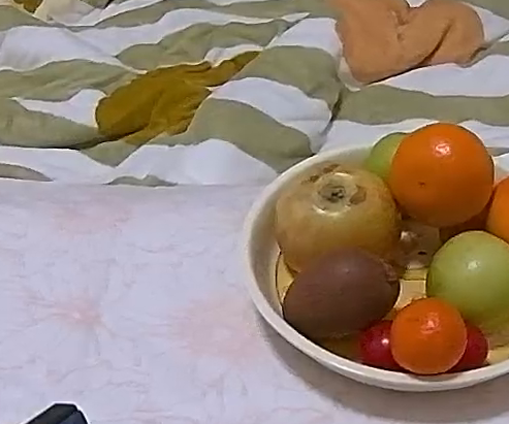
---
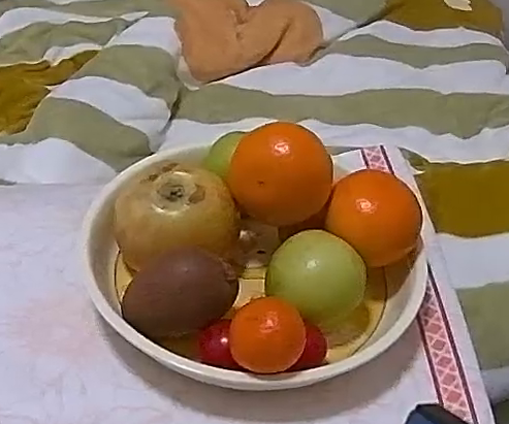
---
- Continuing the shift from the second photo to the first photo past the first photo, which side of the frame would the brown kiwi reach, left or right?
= right
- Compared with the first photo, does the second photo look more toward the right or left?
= right
